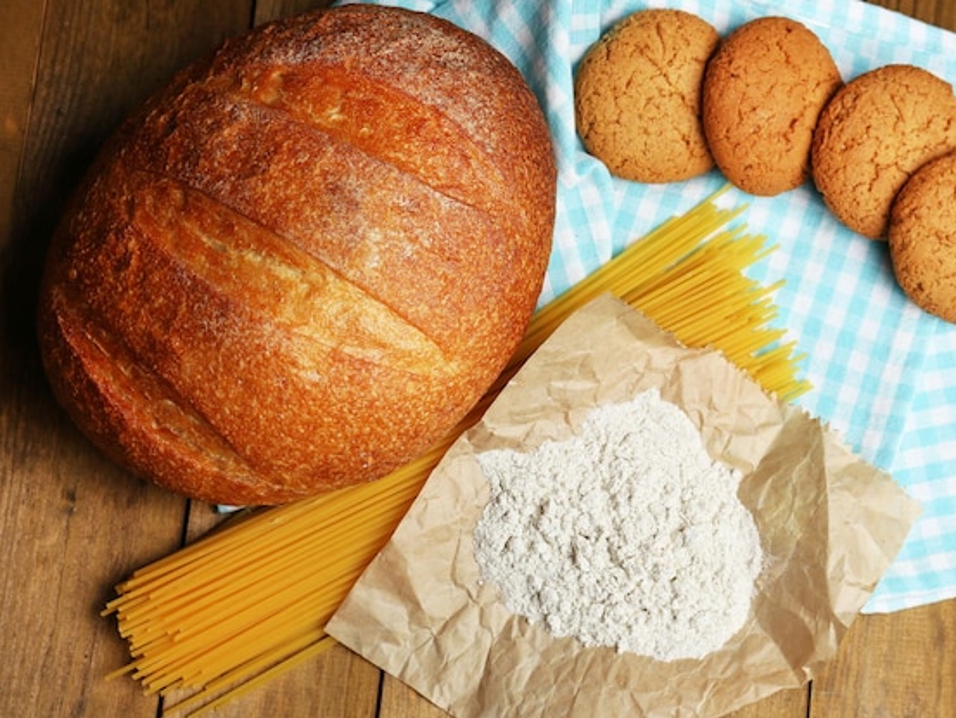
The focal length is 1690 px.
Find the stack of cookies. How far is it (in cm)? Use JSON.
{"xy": [823, 141], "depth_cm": 54.6}
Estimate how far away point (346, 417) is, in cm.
50.1
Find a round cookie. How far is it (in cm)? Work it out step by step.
Position in the image: (766, 102)
Opposite edges: (751, 192), (782, 18)
Size in the image = sqrt((782 - 751)^2 + (192 - 18)^2) = 177 px
Real size ≈ 5.8 cm
Depth = focal length * real size / size in the image = 1690 * 5.8 / 177 = 55.4 cm
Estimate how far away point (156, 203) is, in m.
0.499
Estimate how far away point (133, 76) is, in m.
0.585
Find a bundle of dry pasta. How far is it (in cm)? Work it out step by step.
Position in the image: (337, 533)
Opposite edges: (114, 673), (768, 248)
Size in the image = sqrt((768 - 114)^2 + (673 - 248)^2) = 780 px
Real size ≈ 25.6 cm
Depth = focal length * real size / size in the image = 1690 * 25.6 / 780 = 55.5 cm
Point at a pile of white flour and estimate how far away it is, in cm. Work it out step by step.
Position in the image: (623, 535)
Opposite edges: (491, 490), (754, 580)
Size in the image = sqrt((754 - 491)^2 + (580 - 490)^2) = 278 px
Real size ≈ 8.9 cm
Depth = focal length * real size / size in the image = 1690 * 8.9 / 278 = 54.1 cm
